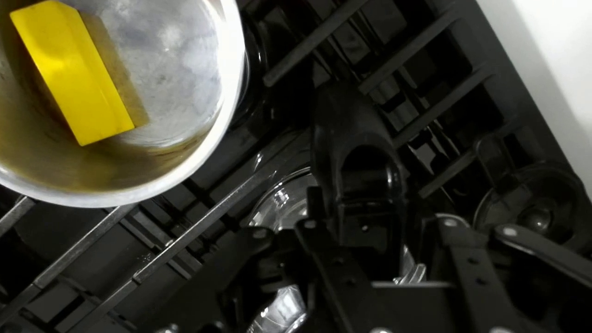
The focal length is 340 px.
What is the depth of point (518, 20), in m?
0.28
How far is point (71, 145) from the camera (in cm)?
21.8
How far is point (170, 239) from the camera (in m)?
0.29
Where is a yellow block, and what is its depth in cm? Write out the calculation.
Location: (69, 70)
Opposite edges: (46, 85), (100, 55)
Apparent size = √((100 - 46)² + (85 - 55)²) = 62 px
Actual size ≈ 3.7 cm
Depth = focal length · actual size / apparent size = 340 · 3.7 / 62 = 20.3 cm
